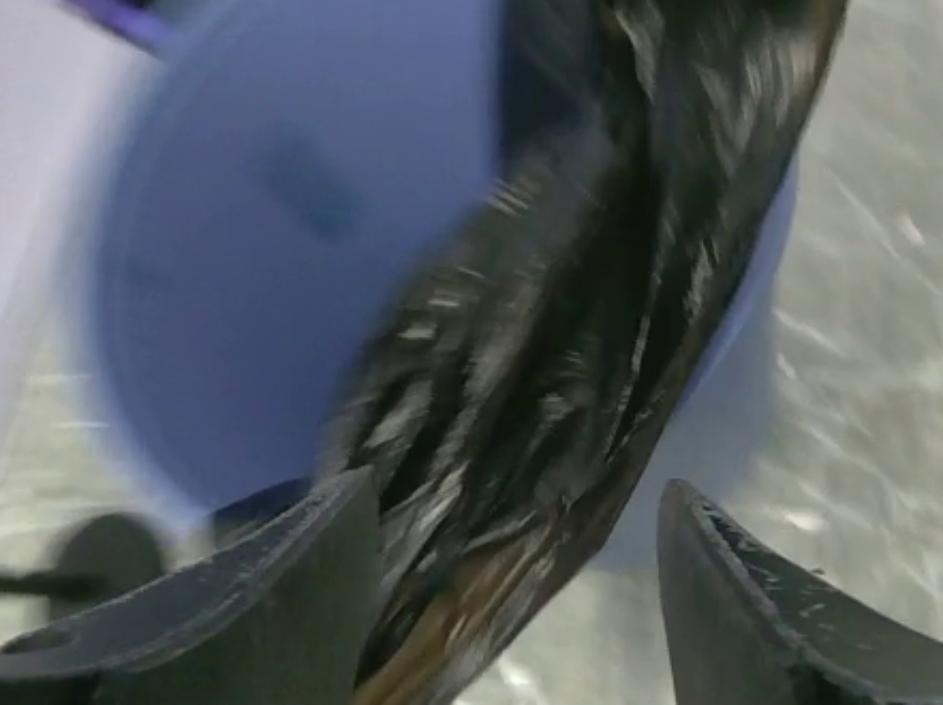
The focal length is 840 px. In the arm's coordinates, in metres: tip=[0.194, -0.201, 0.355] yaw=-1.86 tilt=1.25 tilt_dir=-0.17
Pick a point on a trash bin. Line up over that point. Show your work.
Trash bin: at (308, 142)
Going straight down, the gripper lands at: (754, 637)
Offset right in the picture ≈ -0.156 m
Offset up in the picture ≈ 0.201 m
Picture right, in the arm's axes = (cos(yaw), sin(yaw)) = (cos(-1.86), sin(-1.86)) = (-0.285, -0.958)
Picture up, in the arm's axes = (-sin(yaw), cos(yaw)) = (0.958, -0.285)
Move = offset right × picture right + offset up × picture up = -0.156 × (-0.285, -0.958) + 0.201 × (0.958, -0.285) = (0.237, 0.092) m
Target = tip + move = (0.194, -0.201) + (0.237, 0.092) = (0.431, -0.109) m
Distance to move = √(0.237² + 0.092²) = 0.254 m
Lined up before the move (within 0.02 m)? 0.254 ≥ 0.02, so no
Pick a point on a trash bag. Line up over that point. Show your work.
Trash bag: at (518, 387)
Going straight down, the gripper lands at: (754, 637)
Offset right in the picture ≈ -0.023 m
Offset up in the picture ≈ 0.043 m
Picture right, in the arm's axes = (cos(yaw), sin(yaw)) = (cos(-1.86), sin(-1.86)) = (-0.285, -0.958)
Picture up, in the arm's axes = (-sin(yaw), cos(yaw)) = (0.958, -0.285)
Move = offset right × picture right + offset up × picture up = -0.023 × (-0.285, -0.958) + 0.043 × (0.958, -0.285) = (0.048, 0.010) m
Target = tip + move = (0.194, -0.201) + (0.048, 0.010) = (0.242, -0.191) m
Distance to move = √(0.048² + 0.010²) = 0.049 m
Lined up before the move (within 0.02 m)? 0.049 ≥ 0.02, so no
